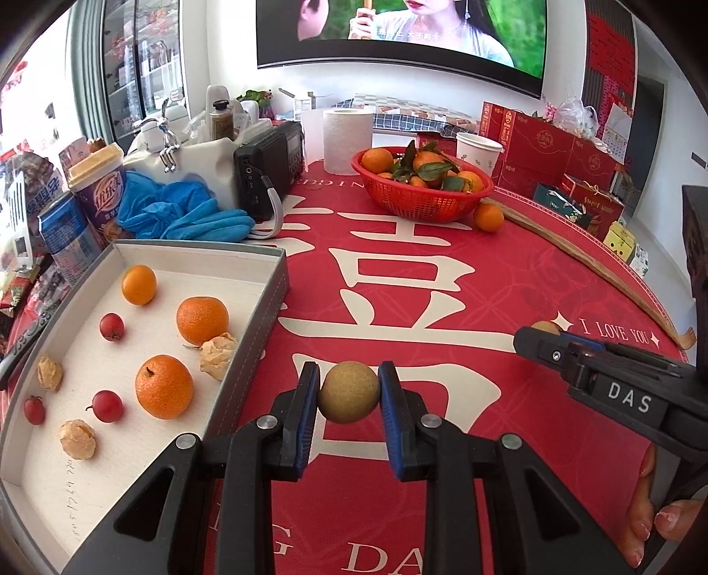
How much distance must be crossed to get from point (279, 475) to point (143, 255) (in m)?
0.253

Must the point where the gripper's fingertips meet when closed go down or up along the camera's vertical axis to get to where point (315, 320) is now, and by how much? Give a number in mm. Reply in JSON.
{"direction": "up", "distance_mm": 22}

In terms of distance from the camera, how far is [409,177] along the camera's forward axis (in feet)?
0.845

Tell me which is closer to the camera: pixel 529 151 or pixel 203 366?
pixel 203 366

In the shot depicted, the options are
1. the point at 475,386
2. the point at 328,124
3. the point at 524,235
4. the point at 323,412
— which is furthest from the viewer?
the point at 328,124

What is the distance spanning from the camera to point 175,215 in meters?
0.240

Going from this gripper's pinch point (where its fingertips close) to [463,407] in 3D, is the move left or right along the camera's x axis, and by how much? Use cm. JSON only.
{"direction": "right", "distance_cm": 7.0}

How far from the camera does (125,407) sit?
128 millimetres

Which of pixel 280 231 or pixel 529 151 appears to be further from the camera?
pixel 529 151

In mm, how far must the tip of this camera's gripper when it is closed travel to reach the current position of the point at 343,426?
34

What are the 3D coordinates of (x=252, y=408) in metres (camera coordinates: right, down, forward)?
(-0.055, 0.062, 0.143)

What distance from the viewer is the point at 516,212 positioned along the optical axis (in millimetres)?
309

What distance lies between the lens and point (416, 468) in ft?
0.209

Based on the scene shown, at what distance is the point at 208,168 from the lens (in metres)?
0.231

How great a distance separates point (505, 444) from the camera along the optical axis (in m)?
0.063

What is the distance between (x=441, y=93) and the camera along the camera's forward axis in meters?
1.285

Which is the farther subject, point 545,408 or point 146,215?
point 146,215

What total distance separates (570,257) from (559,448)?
0.845 feet

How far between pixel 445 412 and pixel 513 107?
2.028 meters

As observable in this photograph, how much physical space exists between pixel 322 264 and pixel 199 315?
116mm

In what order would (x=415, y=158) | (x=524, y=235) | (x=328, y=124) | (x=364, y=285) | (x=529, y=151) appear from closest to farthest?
(x=364, y=285) < (x=415, y=158) < (x=524, y=235) < (x=328, y=124) < (x=529, y=151)

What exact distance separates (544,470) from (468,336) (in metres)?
0.137

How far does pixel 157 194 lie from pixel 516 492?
37.2 centimetres

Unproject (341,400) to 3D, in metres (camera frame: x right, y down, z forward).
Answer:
(-0.002, 0.038, 0.101)

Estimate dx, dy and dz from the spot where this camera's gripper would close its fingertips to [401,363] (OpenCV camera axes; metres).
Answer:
(0.034, 0.004, 0.035)

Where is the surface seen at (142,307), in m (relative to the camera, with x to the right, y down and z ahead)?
(-0.179, 0.004, 0.188)

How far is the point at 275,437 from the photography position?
75mm
